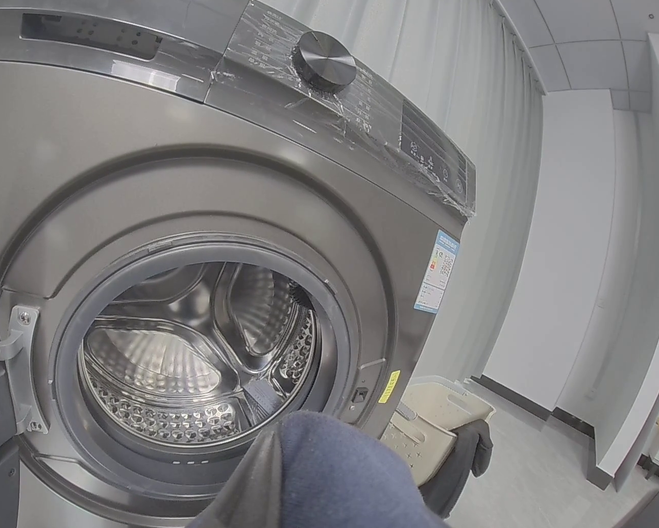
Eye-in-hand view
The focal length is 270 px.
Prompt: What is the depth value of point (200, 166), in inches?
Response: About 7.4 inches from the camera.

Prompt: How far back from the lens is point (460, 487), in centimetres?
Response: 49.1 centimetres, roughly.

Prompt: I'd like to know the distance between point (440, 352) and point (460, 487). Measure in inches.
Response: I'd say 46.5 inches.

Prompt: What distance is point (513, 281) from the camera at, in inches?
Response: Point (513, 281) sits about 79.5 inches away.

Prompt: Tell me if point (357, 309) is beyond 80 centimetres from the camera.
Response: no

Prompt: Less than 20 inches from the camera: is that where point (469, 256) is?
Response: no

